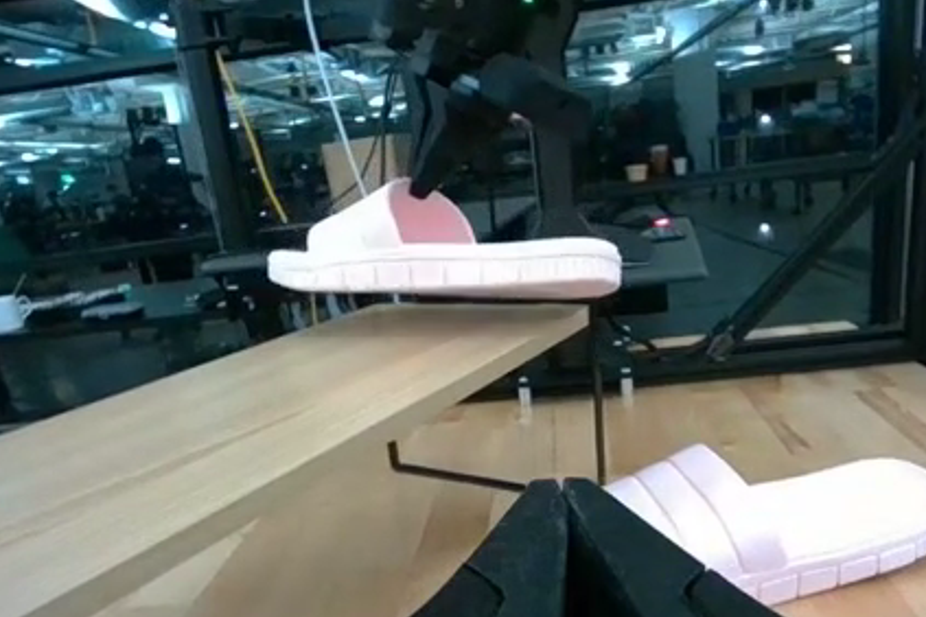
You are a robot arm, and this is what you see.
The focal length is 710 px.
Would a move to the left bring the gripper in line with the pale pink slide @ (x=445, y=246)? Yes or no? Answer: Yes
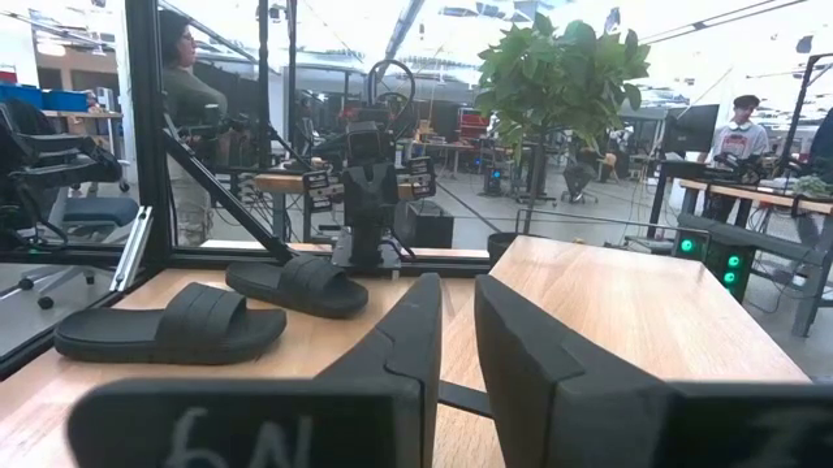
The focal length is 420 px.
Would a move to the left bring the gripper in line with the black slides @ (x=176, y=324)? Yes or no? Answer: Yes
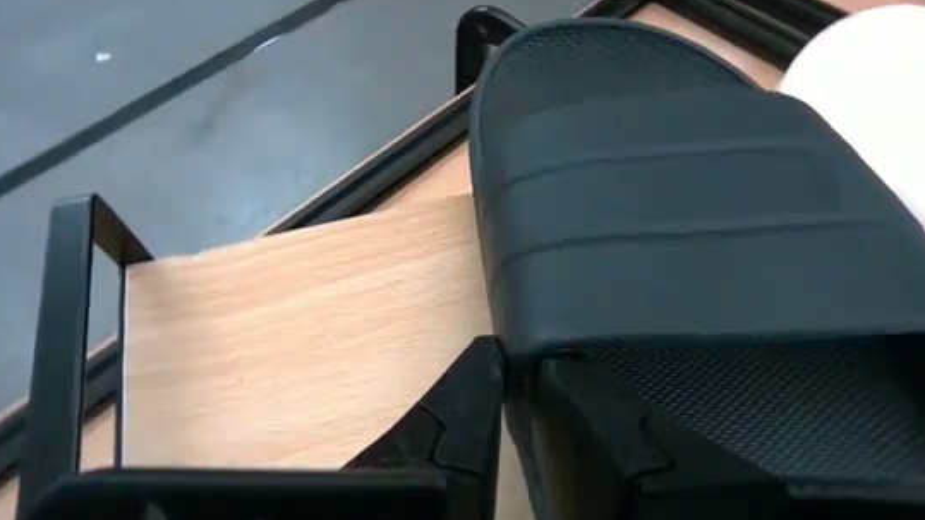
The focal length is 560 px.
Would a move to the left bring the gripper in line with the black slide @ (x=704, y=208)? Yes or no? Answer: No
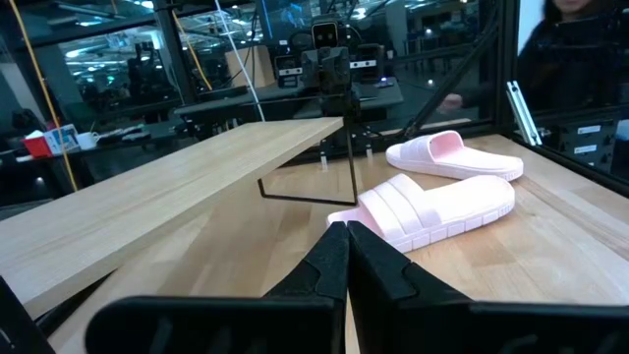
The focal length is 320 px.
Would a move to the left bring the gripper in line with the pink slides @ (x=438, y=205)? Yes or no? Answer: No
